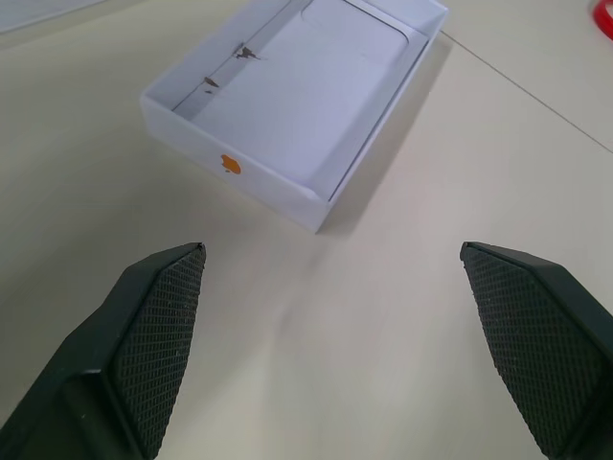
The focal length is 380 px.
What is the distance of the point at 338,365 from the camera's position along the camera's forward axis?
16.8 cm

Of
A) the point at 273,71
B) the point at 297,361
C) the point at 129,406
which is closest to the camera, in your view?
the point at 129,406

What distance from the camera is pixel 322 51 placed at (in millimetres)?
260

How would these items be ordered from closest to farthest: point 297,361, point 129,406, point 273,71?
point 129,406, point 297,361, point 273,71

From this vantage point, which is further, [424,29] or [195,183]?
[424,29]

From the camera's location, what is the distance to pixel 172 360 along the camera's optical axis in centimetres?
7.6

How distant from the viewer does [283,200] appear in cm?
18.2

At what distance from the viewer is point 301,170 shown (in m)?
0.210

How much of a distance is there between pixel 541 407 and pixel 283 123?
0.621ft

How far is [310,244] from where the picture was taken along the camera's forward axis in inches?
7.59

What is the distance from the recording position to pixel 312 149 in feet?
0.717

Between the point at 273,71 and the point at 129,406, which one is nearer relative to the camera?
the point at 129,406

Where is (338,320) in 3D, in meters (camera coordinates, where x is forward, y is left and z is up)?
(0.178, -0.017, -0.043)

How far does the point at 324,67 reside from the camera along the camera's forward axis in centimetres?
25.3

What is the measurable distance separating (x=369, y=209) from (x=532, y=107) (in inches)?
7.01

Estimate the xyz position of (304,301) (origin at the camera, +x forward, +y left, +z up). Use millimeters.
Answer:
(179, -1, -34)

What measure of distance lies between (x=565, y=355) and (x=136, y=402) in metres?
0.072

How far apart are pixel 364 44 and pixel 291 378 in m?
0.232

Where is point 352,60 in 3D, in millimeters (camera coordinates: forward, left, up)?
(262, -36, 118)

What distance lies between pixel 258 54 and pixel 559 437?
0.810ft

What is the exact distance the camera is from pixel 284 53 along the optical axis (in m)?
0.252

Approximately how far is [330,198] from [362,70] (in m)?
0.126

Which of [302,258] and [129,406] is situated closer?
[129,406]
